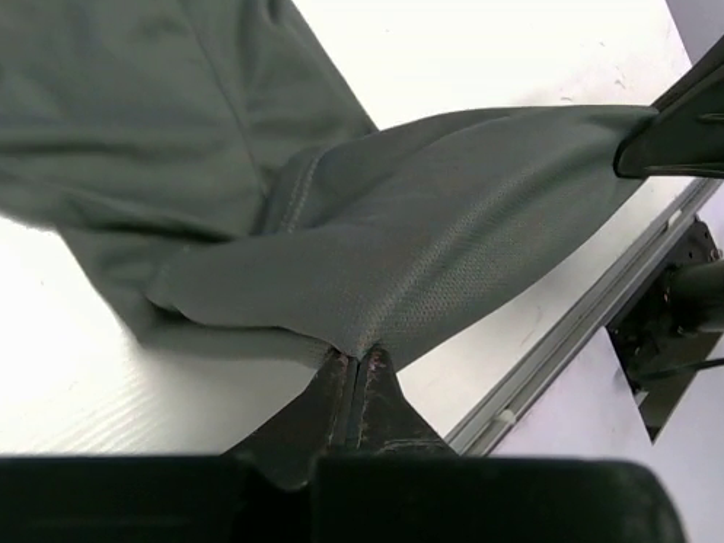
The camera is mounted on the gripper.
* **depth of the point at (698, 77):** 22.7 centimetres
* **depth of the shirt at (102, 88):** 28.9 centimetres
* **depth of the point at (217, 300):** 24.3 centimetres
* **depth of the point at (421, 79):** 40.2 centimetres
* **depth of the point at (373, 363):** 12.8 centimetres
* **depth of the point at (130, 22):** 30.1 centimetres
